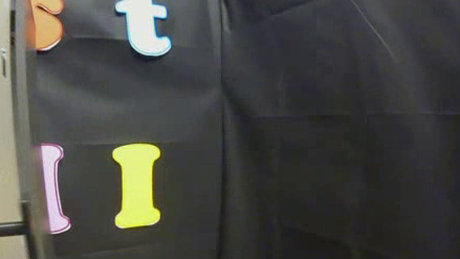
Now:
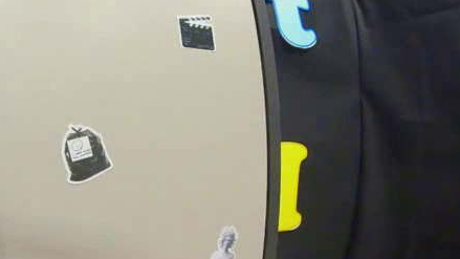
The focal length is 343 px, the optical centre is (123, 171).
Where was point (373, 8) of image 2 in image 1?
[238, 9]
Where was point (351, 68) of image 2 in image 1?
[212, 70]
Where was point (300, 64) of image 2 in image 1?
[154, 70]
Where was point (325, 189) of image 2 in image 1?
[185, 186]
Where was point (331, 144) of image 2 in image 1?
[191, 143]
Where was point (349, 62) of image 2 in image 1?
[210, 64]
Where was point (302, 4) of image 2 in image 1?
[159, 13]
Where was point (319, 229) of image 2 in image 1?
[180, 223]
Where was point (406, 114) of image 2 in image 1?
[262, 111]
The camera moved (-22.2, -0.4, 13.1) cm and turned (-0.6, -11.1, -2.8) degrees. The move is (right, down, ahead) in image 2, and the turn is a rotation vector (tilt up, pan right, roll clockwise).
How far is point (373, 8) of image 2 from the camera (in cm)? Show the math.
Match in image 1: (238, 9)
Lens distortion: too large to triangulate
Depth by eye: about 81.7 cm
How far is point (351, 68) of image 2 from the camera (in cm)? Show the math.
Match in image 1: (212, 70)
Lens distortion: too large to triangulate
Depth by eye: about 91.8 cm
